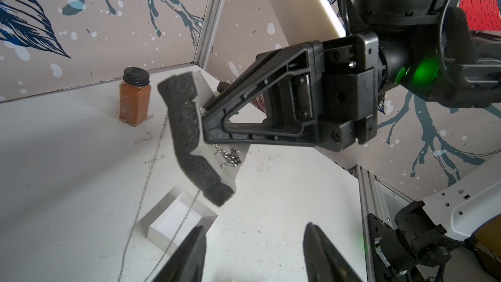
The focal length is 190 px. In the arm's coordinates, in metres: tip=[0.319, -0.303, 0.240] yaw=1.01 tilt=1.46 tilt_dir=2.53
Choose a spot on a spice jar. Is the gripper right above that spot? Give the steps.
Spice jar: pixel (135, 89)
Spot straight below the gripper: below the image
Offset right in the image: about -0.188 m
Offset up in the image: about 0.280 m
Image right, in the arm's axes = (cos(yaw), sin(yaw)) = (cos(1.01), sin(1.01)) = (0.532, 0.847)
Image up, in the arm's axes = (-sin(yaw), cos(yaw)) = (-0.847, 0.532)
Move = offset right * image right + offset up * image up = -0.188 * (0.532, 0.847) + 0.280 * (-0.847, 0.532) = (-0.337, -0.010) m
Goal = tip + move = (0.319, -0.303) + (-0.337, -0.010) = (-0.018, -0.313) m
Length of the move = sqrt((-0.337)^2 + (-0.010)^2) = 0.337 m
Lined up (within 0.02 m)? 0.337 >= 0.02, so no
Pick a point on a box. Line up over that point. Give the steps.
Box: pixel (161, 231)
Spot straight below the gripper: below the image
Offset right in the image: about -0.058 m
Offset up in the image: about 0.103 m
Image right, in the arm's axes = (cos(yaw), sin(yaw)) = (cos(1.01), sin(1.01)) = (0.532, 0.847)
Image up, in the arm's axes = (-sin(yaw), cos(yaw)) = (-0.847, 0.532)
Move = offset right * image right + offset up * image up = -0.058 * (0.532, 0.847) + 0.103 * (-0.847, 0.532) = (-0.118, 0.006) m
Goal = tip + move = (0.319, -0.303) + (-0.118, 0.006) = (0.201, -0.297) m
Length of the move = sqrt((-0.118)^2 + 0.006^2) = 0.118 m
Already lined up (within 0.02 m)? 0.118 >= 0.02, so no
